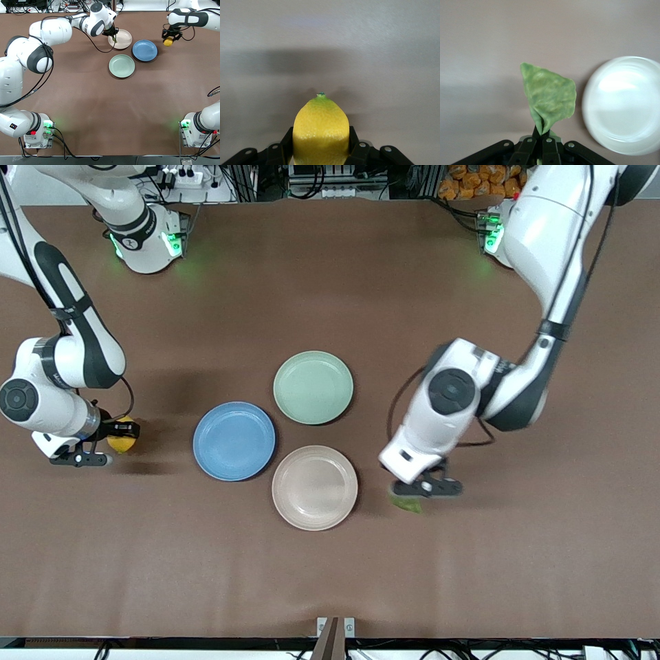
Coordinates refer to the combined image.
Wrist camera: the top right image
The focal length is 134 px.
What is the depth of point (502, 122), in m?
0.27
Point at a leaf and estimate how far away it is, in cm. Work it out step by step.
Pixel: (548, 97)
Edges: (527, 100), (575, 86)
Span in pixels = √((575 - 527)² + (100 - 86)²) = 50 px
Real span ≈ 4.9 cm
Distance = focal length × real span / span in pixels = 134 × 4.9 / 50 = 13.1 cm
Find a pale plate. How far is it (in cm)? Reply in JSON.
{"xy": [624, 105], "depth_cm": 28.0}
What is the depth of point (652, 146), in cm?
27.0
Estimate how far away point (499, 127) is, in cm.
27.2
